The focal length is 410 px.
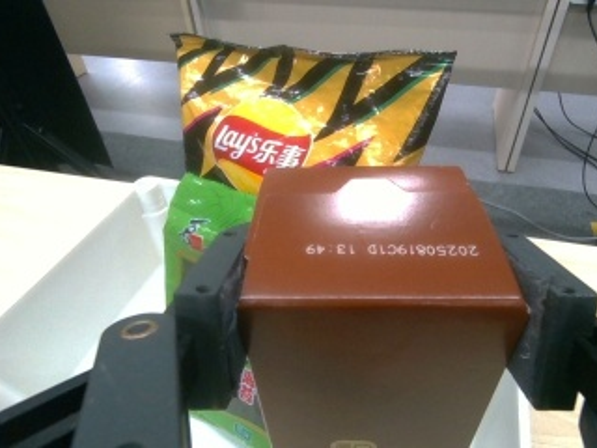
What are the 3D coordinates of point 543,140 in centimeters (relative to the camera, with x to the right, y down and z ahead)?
(101.9, -34.5, 160.4)

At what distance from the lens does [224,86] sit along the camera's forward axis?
229 mm

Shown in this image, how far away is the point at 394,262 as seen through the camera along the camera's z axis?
0.260ft

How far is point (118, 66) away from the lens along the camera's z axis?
2560 millimetres

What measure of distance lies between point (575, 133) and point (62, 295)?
75.02 inches

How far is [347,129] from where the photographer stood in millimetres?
193

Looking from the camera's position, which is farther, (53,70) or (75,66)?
(75,66)

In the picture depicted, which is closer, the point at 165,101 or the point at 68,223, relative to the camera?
the point at 68,223

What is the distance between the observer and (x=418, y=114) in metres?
0.173

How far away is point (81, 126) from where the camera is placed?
1.357m

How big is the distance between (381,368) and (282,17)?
58.73 inches

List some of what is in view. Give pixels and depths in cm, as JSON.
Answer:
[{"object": "crisp bag", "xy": [308, 103], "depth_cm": 20.5}, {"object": "carton", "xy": [379, 316], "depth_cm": 7.4}]

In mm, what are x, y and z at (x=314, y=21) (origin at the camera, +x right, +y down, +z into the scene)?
(55, -678, 1357)

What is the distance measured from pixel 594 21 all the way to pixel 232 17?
1133mm

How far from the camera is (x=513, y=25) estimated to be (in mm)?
1166

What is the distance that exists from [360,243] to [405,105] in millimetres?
114

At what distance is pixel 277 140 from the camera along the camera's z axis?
20.7 centimetres

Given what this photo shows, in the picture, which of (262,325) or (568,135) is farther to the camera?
(568,135)
